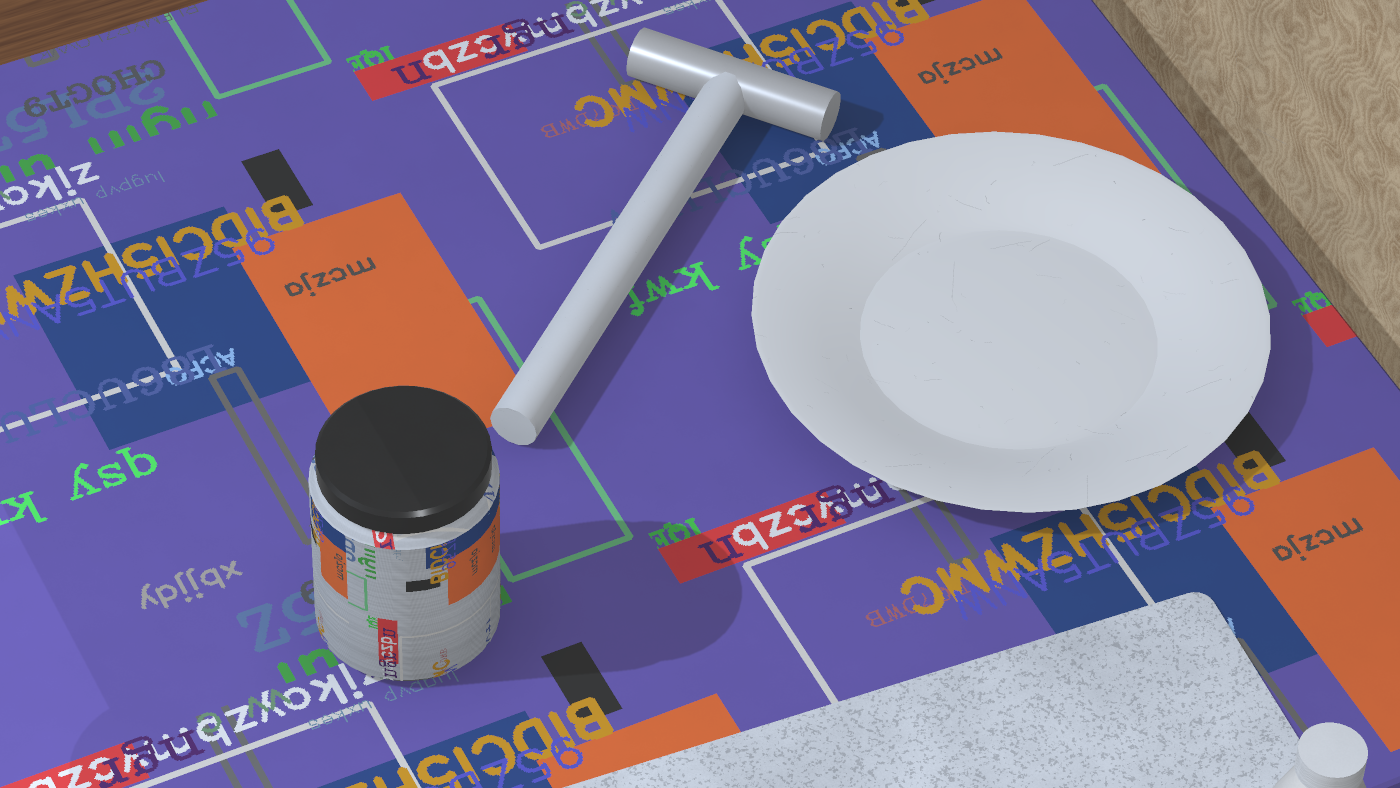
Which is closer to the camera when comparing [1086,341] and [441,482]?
[441,482]

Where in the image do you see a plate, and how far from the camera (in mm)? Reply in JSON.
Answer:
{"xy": [1011, 322], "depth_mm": 2429}

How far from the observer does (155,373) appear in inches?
94.31

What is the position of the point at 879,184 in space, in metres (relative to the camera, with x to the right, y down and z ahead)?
(0.091, -0.107, 2.474)

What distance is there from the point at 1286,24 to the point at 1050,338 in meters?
0.207

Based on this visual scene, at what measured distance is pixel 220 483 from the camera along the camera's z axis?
2349 mm

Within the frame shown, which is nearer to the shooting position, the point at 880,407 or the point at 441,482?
the point at 441,482

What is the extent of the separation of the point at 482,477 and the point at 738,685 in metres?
0.170

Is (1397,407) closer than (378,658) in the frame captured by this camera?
No

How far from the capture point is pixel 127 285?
7.988 ft

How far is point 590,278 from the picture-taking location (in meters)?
2.412

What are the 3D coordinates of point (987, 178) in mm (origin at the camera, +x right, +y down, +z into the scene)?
(147, -110, 2483)

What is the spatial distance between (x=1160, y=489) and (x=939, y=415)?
0.376 ft

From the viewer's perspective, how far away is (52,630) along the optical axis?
7.496 feet

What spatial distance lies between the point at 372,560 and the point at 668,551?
18.4cm

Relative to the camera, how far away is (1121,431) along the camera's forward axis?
2378 millimetres

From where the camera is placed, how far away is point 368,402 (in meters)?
2.225

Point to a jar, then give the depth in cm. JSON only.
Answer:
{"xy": [405, 533], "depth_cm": 218.9}

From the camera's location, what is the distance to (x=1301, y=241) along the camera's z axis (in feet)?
8.300
